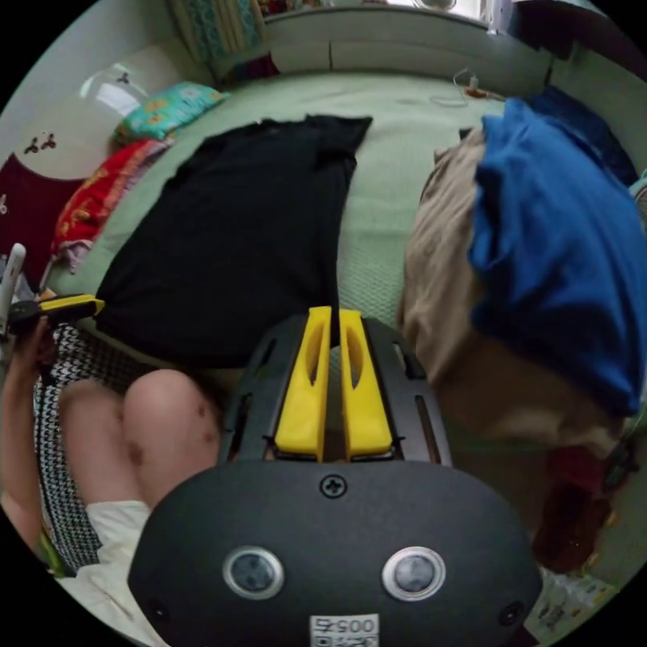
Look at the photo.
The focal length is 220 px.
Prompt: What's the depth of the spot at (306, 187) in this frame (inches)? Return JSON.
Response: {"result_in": 14.9}

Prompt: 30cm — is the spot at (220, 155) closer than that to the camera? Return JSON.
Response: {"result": false}

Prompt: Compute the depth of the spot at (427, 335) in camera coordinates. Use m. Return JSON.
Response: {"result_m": 0.163}

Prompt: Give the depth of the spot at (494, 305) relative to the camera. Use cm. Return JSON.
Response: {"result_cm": 10.1}

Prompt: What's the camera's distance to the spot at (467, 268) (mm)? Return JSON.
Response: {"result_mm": 149}

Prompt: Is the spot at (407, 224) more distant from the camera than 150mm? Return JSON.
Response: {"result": true}

